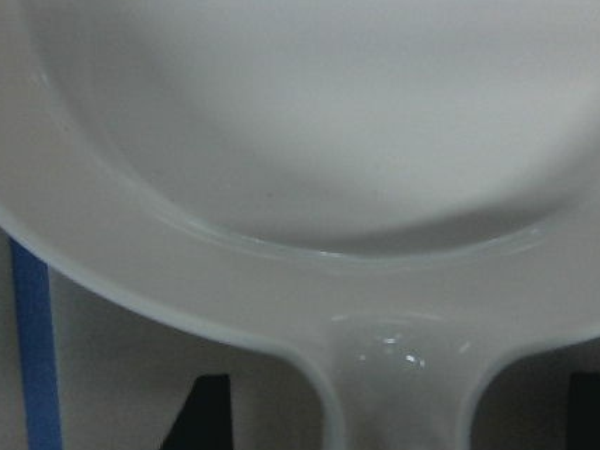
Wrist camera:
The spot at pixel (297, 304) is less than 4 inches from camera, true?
no
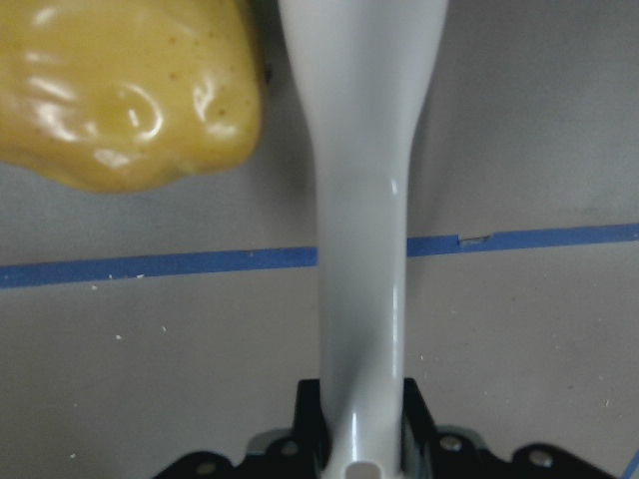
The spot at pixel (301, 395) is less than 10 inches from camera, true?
yes
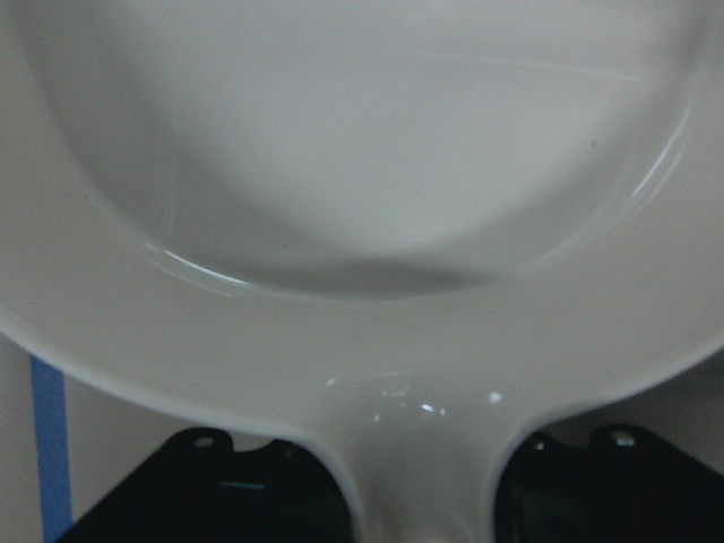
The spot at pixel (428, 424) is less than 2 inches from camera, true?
no
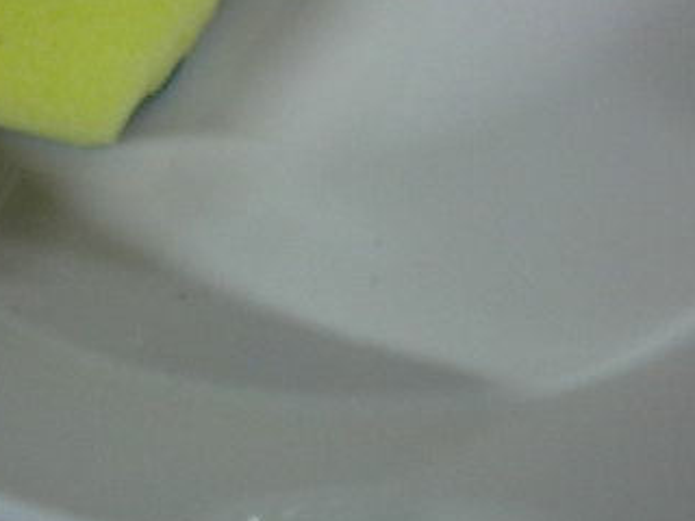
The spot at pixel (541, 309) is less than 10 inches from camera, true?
yes
